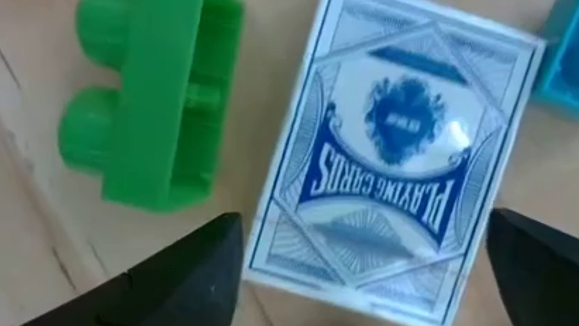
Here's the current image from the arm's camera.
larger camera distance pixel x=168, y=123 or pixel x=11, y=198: pixel x=11, y=198
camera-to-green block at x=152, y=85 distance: 12 cm
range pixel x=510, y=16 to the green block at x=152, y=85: 11 cm
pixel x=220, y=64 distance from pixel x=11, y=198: 8 cm
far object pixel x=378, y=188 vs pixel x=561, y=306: pixel x=378, y=188
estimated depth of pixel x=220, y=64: 14 cm
